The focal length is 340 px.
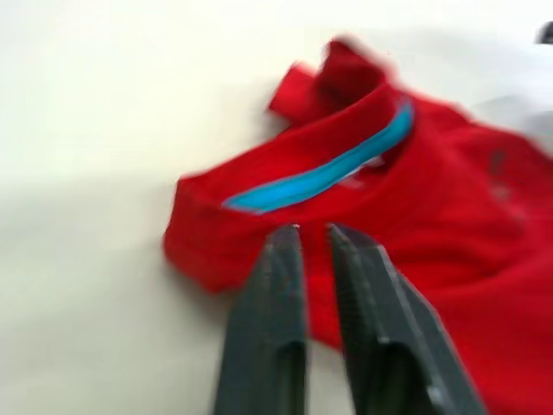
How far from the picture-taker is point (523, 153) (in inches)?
8.13

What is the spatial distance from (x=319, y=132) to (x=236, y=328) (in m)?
0.12

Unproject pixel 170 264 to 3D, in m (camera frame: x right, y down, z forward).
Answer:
(-0.041, 0.022, 0.130)

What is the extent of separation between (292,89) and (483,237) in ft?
0.41

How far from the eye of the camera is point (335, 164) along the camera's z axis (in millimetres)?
160

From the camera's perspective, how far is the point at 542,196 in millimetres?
195

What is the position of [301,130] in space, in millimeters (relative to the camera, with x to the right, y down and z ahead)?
(12, -36, 159)

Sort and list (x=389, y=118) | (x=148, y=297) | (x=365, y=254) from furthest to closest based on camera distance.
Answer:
1. (x=389, y=118)
2. (x=148, y=297)
3. (x=365, y=254)

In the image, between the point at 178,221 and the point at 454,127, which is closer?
the point at 178,221

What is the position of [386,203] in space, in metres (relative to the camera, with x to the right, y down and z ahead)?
(0.049, -0.001, 0.151)

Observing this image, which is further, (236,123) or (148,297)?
(236,123)

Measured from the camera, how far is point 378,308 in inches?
2.46

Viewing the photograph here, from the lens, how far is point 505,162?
201mm

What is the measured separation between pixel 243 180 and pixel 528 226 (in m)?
0.14

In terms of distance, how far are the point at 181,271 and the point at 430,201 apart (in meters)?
0.11

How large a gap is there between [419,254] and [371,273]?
3.74 inches

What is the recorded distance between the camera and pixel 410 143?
0.17 m

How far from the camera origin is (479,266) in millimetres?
152

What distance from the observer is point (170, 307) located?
0.12m

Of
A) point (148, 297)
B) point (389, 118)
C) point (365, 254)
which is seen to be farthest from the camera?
point (389, 118)

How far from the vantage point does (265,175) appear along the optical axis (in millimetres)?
153

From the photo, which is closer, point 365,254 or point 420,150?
point 365,254

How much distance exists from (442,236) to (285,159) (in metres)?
0.08
